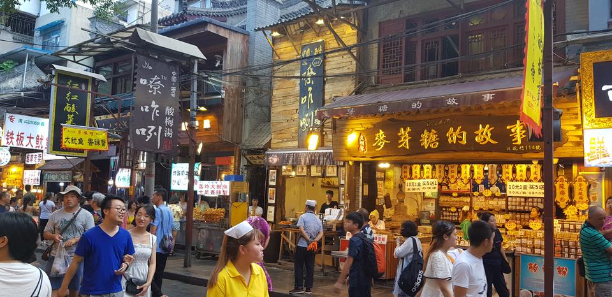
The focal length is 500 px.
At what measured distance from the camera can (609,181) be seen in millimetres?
10484

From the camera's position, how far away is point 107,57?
25078 mm

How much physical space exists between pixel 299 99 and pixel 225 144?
13.3ft

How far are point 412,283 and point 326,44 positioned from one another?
435 inches

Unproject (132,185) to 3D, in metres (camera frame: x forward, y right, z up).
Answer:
(20.94, -7.20, -1.55)

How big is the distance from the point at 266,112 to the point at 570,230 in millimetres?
11919

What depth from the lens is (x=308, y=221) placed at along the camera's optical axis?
1109cm

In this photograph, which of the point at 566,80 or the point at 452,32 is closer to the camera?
the point at 566,80

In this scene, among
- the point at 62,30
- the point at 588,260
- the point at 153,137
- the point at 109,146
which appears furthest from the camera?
the point at 62,30

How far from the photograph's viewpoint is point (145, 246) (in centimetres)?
604

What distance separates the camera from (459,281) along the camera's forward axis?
4.80 meters

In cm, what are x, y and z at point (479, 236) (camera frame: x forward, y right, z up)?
(489, 169, -86)

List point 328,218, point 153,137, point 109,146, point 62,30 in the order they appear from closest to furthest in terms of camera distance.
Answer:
point 153,137, point 328,218, point 109,146, point 62,30

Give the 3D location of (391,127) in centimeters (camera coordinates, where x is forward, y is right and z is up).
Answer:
(1301, 220, 55)

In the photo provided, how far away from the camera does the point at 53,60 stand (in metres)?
28.8

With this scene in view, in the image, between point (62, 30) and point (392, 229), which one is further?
point (62, 30)

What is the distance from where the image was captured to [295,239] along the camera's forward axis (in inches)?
584

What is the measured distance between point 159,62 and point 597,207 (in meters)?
9.77

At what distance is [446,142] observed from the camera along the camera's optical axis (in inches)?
469

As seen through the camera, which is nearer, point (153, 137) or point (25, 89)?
point (153, 137)

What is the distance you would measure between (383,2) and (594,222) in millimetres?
8740

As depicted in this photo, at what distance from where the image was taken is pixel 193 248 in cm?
1728

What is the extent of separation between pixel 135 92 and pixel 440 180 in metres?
8.99
